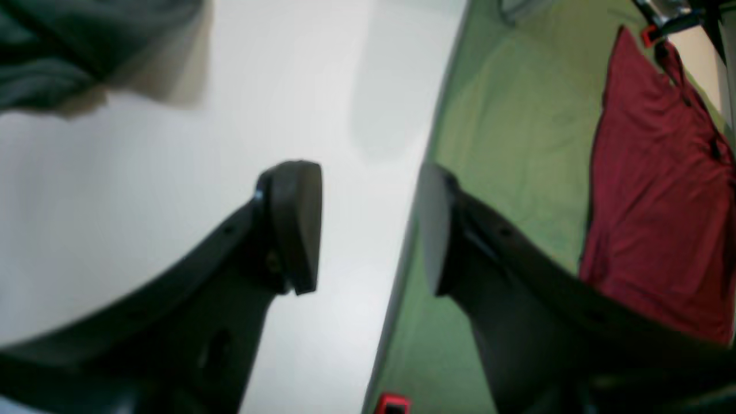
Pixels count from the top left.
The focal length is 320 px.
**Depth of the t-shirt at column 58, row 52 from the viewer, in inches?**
7.4in

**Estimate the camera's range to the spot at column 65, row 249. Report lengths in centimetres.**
18.4cm

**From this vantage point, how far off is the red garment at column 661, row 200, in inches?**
18.1in

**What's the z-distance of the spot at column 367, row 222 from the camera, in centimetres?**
28.1cm

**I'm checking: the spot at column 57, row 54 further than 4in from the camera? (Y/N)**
Y

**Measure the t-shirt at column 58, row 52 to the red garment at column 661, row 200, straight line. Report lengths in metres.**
0.685m

